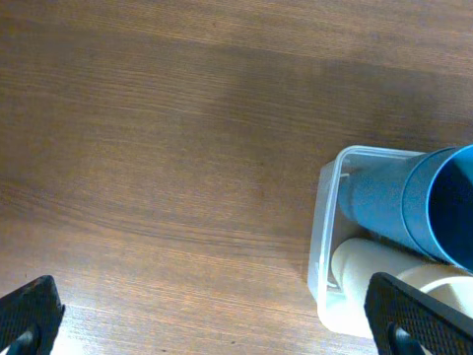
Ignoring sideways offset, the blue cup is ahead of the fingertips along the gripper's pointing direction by 0.186 metres.
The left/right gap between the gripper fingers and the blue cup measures 0.213 metres right.
